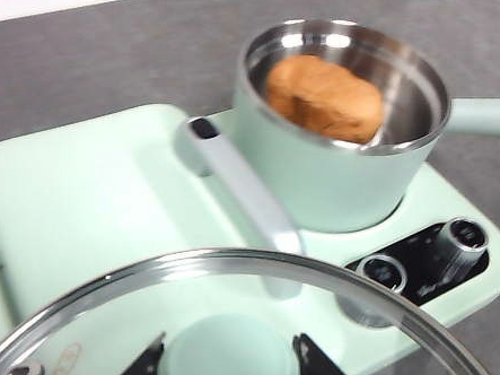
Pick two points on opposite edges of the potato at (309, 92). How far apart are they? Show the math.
Actual size ≈ 9.5 cm
Endpoints: (266, 75), (383, 121)
Size in pixels = √((383 - 266)² + (121 - 75)²) = 126 px
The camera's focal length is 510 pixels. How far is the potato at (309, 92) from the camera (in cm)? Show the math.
Distance = focal length · actual size / size in pixels = 510 · 9.5 / 126 = 38.5 cm
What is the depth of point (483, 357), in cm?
40.2
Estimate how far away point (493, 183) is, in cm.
53.4
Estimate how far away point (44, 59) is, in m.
0.590
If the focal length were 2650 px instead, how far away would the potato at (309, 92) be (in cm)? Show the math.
Distance = focal length · actual size / size in pixels = 2650 · 9.5 / 126 = 199.8 cm
